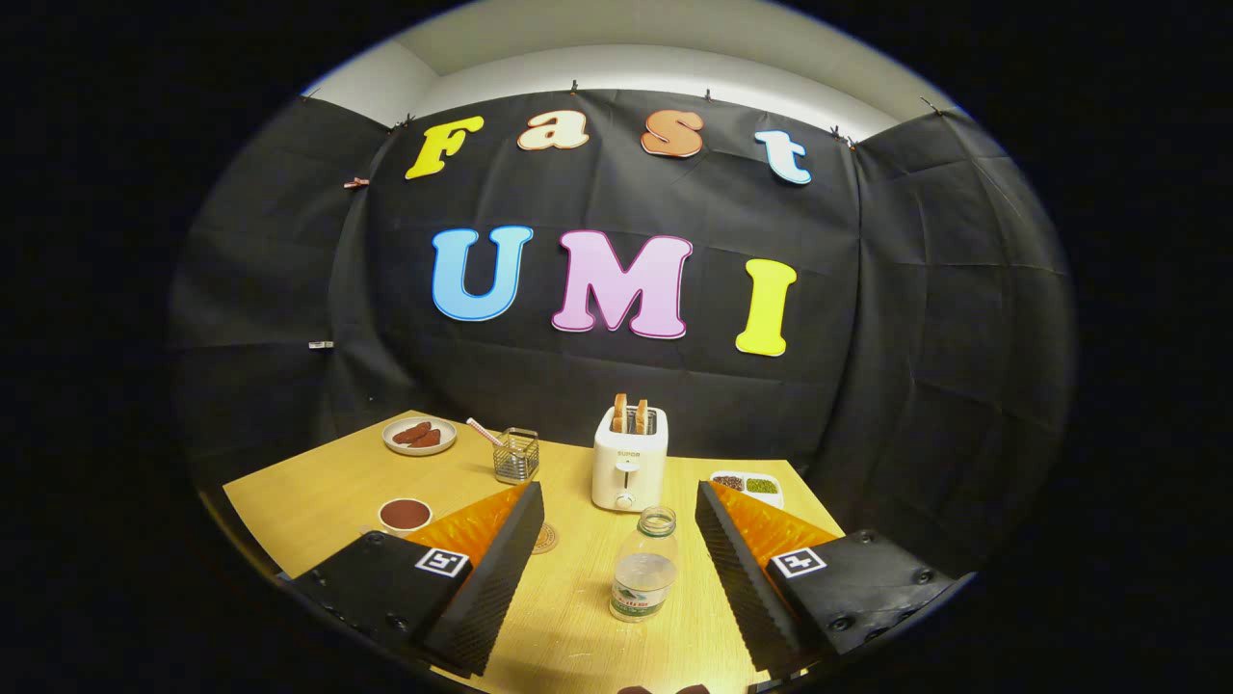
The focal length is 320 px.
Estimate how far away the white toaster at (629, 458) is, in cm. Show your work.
Real span: about 11.7 cm
Endpoints: (594, 456), (665, 461)
Span in pixels = sqrt((665 - 594)^2 + (461 - 456)^2) = 71 px
Distance = focal length * real span / span in pixels = 320 * 11.7 / 71 = 52.7 cm
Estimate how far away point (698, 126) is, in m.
0.752
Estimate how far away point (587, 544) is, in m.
0.394
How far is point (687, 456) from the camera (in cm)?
85.6
